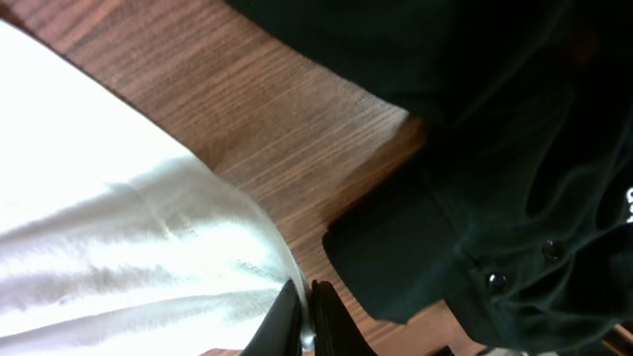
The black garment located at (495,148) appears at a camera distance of 13.4 centimeters.
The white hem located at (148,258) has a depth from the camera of 14.2 centimeters.
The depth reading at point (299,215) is 16.0 centimeters.
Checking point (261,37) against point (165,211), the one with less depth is point (261,37).
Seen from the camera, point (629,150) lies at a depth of 13.6 centimeters.
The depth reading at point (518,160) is 13.2 centimeters.
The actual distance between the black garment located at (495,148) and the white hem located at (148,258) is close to 15.7 centimeters.
